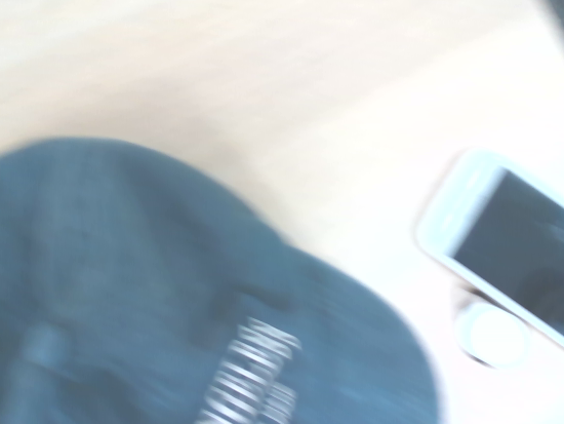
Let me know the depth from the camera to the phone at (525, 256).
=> Looks like 34.3cm.
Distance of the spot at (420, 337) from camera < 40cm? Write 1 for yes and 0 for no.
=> 1
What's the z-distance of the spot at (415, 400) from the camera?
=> I'd say 30.3cm.
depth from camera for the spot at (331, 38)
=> Its depth is about 34.9cm.
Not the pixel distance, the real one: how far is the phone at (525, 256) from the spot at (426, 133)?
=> About 8.7cm apart.
